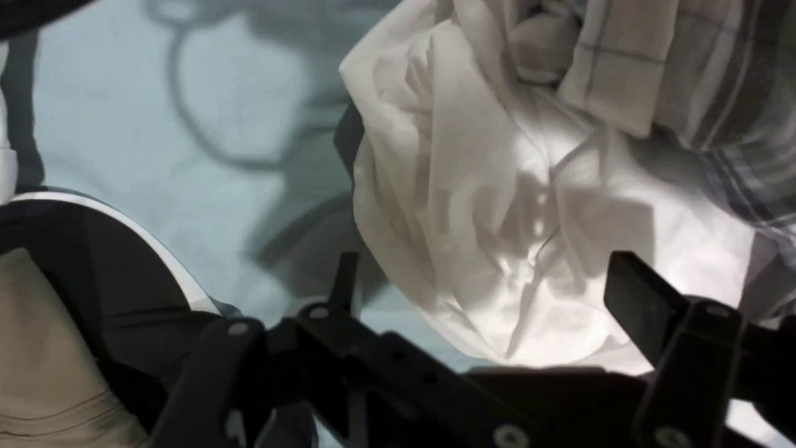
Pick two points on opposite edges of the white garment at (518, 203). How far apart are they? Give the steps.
Real size ≈ 12.0 cm
Edge pixels: (417, 306), (595, 125)
Size in pixels = √((595 − 417)² + (306 − 125)²) = 254 px
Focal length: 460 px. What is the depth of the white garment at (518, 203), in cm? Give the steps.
Depth = focal length × real size ÷ size in pixels = 460 × 12.0 ÷ 254 = 21.7 cm
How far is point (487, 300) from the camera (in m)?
0.211
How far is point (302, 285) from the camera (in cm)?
27.8
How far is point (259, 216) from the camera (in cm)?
26.6
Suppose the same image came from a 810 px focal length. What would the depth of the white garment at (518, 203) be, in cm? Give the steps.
Depth = focal length × real size ÷ size in pixels = 810 × 12.0 ÷ 254 = 38.3 cm
